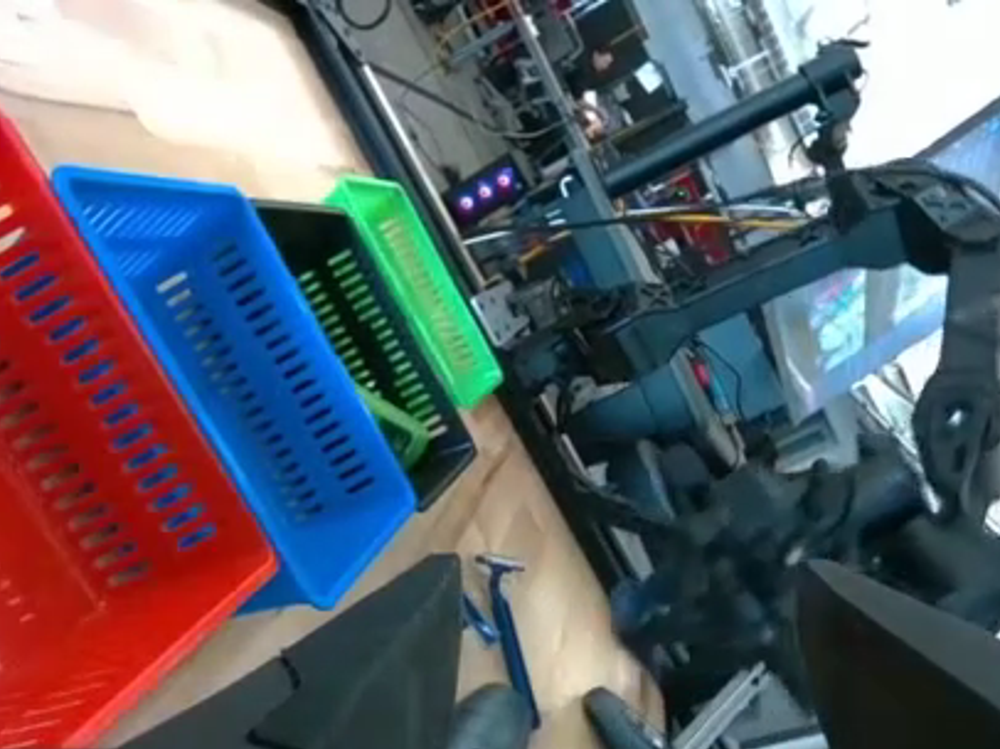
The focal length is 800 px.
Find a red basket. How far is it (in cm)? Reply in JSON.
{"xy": [18, 545], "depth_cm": 24.4}
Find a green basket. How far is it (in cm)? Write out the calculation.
Location: (368, 198)
Edges: (354, 178), (489, 391)
Size in pixels = sqrt((489 - 354)**2 + (391 - 178)**2) = 252 px
Actual size ~ 16.7 cm
Depth = focal length * actual size / size in pixels = 800 * 16.7 / 252 = 53.0 cm
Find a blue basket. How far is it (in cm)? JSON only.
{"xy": [176, 237], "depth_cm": 34.0}
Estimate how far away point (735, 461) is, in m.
1.381
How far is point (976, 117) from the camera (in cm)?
102.9
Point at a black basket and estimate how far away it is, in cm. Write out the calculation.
Location: (314, 232)
Edges: (298, 206), (450, 482)
Size in pixels = sqrt((450 - 298)**2 + (482 - 206)**2) = 315 px
Actual size ~ 17.1 cm
Depth = focal length * actual size / size in pixels = 800 * 17.1 / 315 = 43.4 cm
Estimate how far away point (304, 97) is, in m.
0.634
